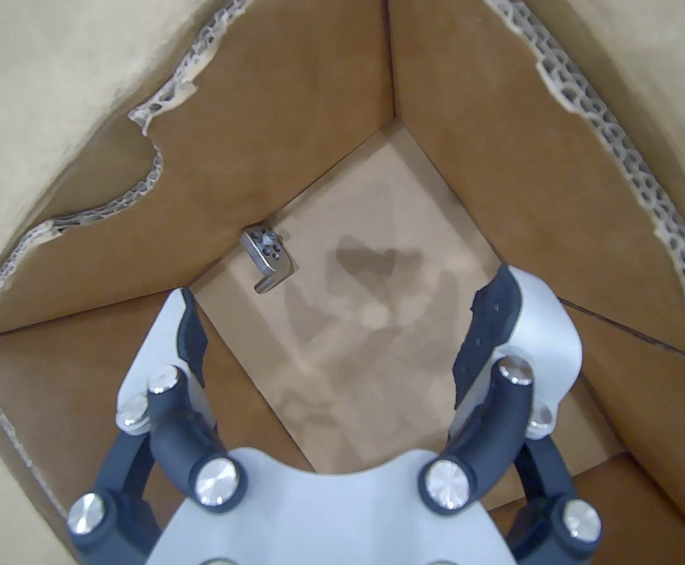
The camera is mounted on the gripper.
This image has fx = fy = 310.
Quick one: depth of the spot at pixel (x=536, y=397)? A rough figure will do.
=> about 77 millimeters
What's the camera's distance to the spot at pixel (x=178, y=305)? A rough figure will do.
=> about 105 millimeters
Let me know whether the spot at pixel (x=180, y=6) is farther from the camera than 170 millimeters. (Y/N)
=> N
